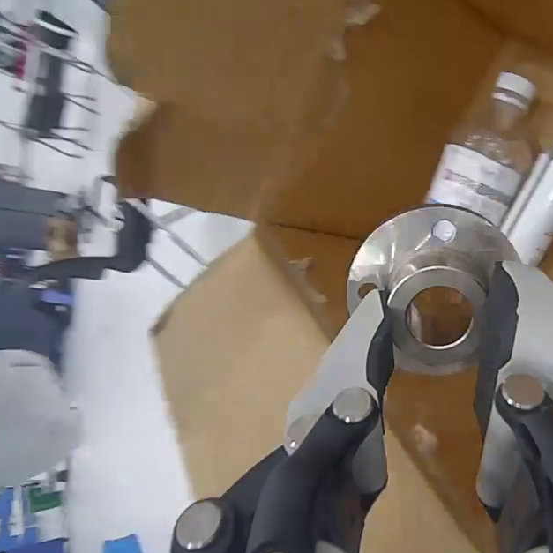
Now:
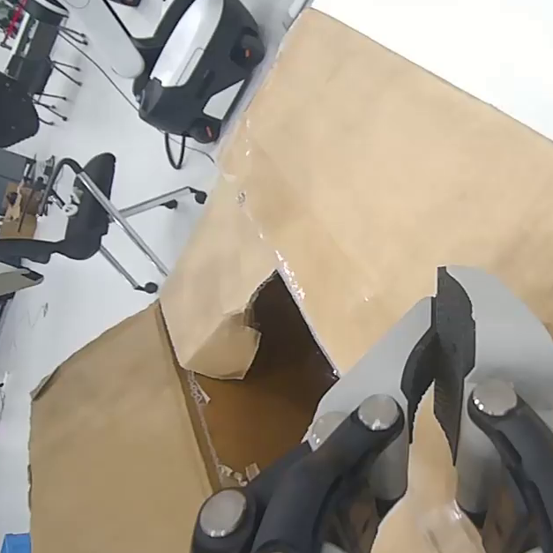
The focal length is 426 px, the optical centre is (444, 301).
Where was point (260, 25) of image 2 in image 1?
hidden
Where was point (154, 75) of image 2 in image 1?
hidden
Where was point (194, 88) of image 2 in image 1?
hidden
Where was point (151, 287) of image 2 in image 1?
hidden
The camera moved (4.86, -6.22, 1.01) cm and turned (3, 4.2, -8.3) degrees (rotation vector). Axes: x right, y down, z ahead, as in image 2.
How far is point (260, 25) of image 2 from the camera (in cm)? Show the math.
Match in image 1: hidden, so can't triangulate
Depth by eye ≈ 192.7 cm
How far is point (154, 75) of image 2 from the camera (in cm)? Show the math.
Match in image 1: hidden, so can't triangulate
Depth by eye ≈ 169.3 cm
